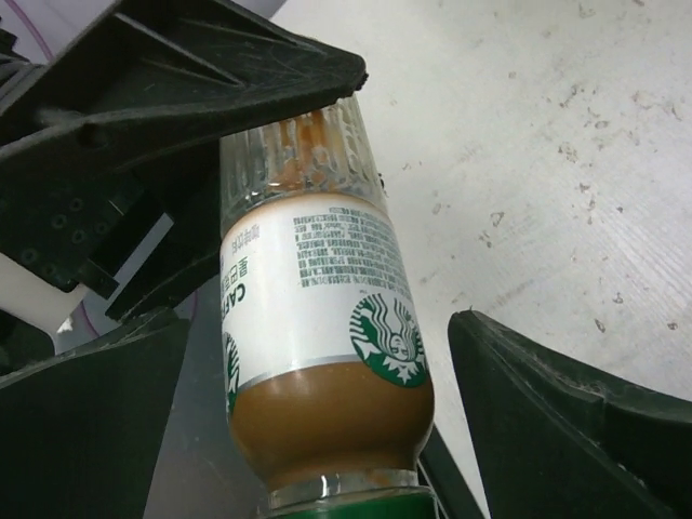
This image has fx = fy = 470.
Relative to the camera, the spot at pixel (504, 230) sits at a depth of 41.9 centimeters.
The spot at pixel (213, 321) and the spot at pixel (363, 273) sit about 51.2 centimeters from each other.
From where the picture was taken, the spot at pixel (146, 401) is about 11.6 centimeters away.
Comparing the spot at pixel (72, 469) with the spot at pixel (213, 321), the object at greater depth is the spot at pixel (213, 321).
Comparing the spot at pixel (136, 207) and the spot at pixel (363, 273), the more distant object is the spot at pixel (136, 207).
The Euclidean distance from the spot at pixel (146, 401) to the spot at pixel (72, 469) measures 3.4 centimeters.
